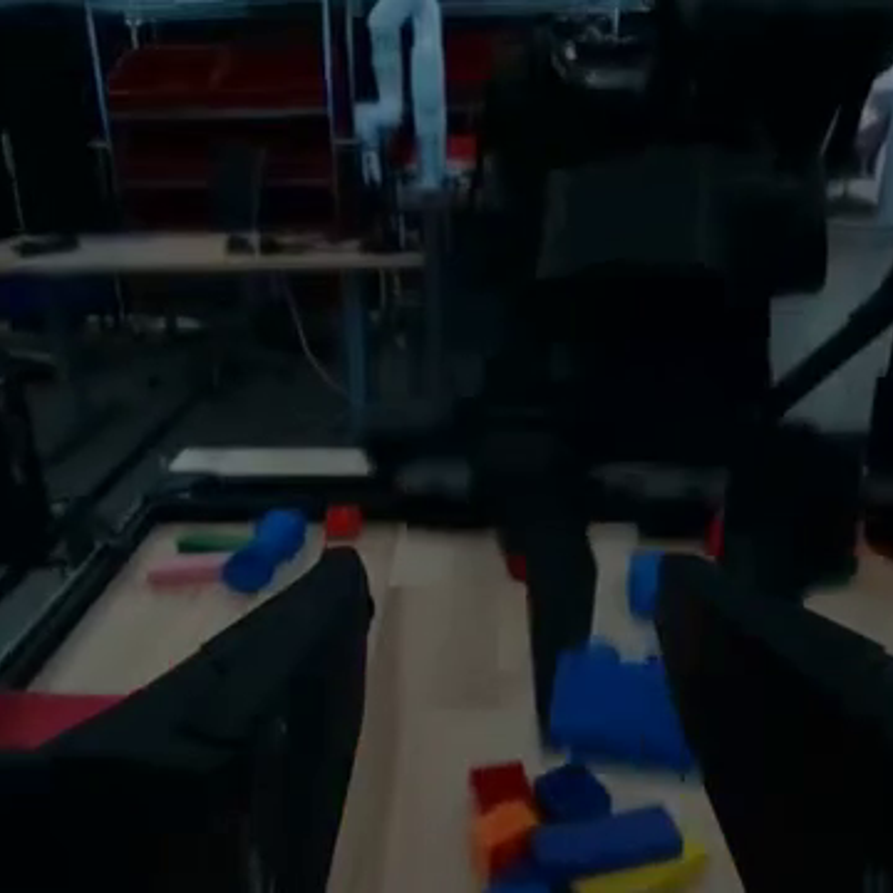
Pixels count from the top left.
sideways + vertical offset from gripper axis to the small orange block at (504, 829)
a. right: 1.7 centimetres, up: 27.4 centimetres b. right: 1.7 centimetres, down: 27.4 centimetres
b
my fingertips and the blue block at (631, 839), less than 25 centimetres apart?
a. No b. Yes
a
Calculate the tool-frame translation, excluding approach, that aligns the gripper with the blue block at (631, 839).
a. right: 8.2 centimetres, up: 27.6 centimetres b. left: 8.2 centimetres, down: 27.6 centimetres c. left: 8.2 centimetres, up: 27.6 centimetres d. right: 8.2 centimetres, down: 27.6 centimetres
d
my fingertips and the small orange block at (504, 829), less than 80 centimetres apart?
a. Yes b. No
a
